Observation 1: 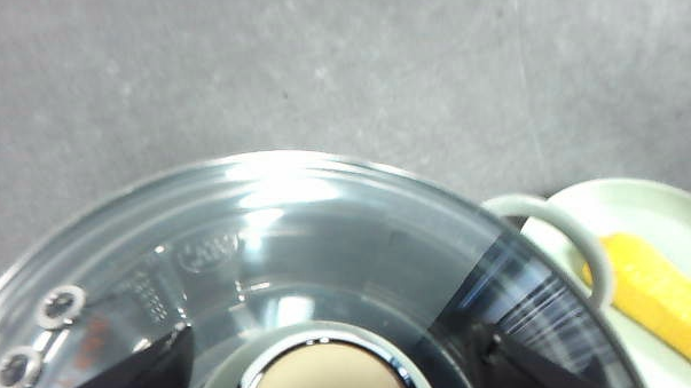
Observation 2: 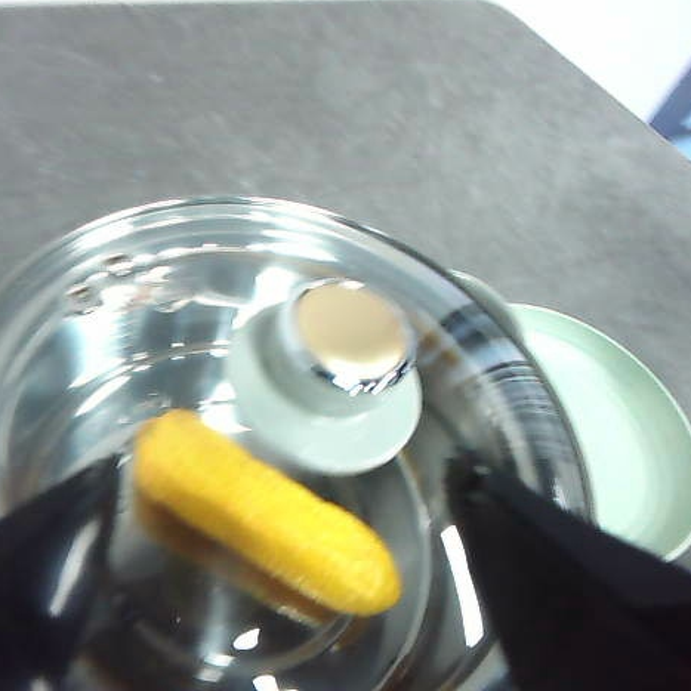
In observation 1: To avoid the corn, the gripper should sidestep left.
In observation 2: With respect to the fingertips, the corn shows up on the left side of the frame.
